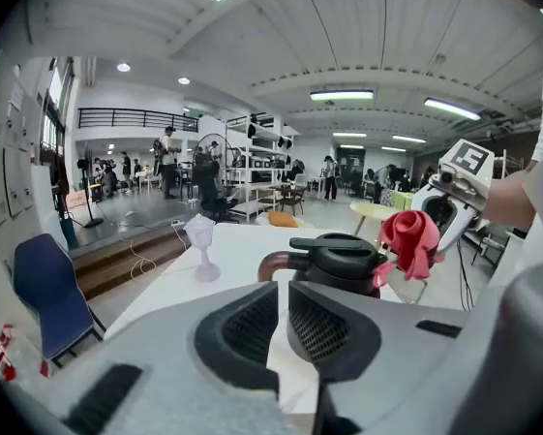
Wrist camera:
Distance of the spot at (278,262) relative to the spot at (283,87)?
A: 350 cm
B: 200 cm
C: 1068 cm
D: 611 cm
A
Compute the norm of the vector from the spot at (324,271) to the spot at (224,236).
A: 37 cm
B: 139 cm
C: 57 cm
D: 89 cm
C
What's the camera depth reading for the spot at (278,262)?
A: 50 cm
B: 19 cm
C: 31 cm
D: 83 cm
B
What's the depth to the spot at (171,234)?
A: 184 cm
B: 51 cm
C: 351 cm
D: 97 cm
A
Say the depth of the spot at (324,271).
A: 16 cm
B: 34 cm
A
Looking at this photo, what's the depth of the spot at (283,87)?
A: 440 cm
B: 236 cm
B
